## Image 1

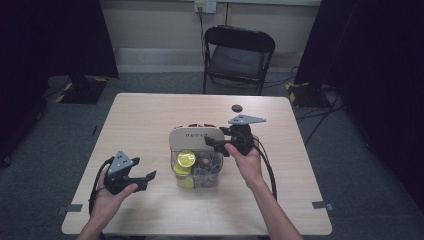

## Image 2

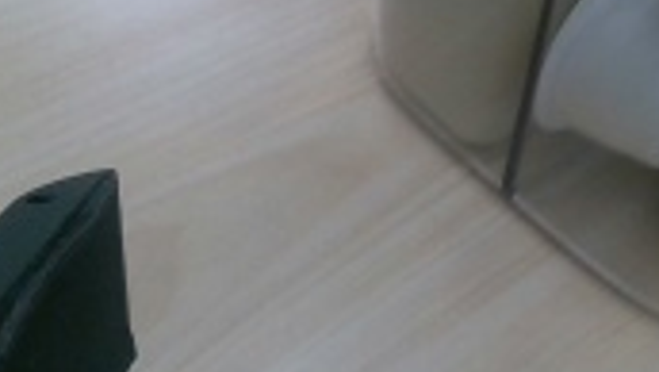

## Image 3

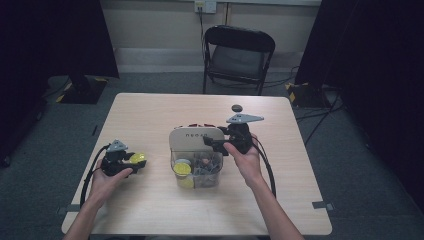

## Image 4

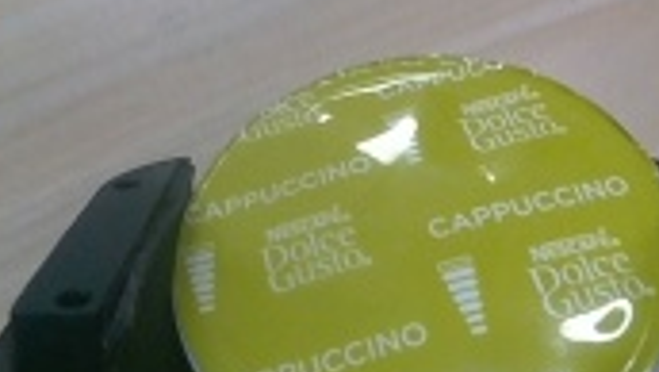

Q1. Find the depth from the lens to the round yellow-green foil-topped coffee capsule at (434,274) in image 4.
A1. 78 mm.

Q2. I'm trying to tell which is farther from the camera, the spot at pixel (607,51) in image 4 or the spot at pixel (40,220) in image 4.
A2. The spot at pixel (607,51) in image 4.

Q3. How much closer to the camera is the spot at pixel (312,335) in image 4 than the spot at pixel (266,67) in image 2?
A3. 187 mm.

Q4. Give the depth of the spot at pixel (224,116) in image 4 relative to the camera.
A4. 155 mm.

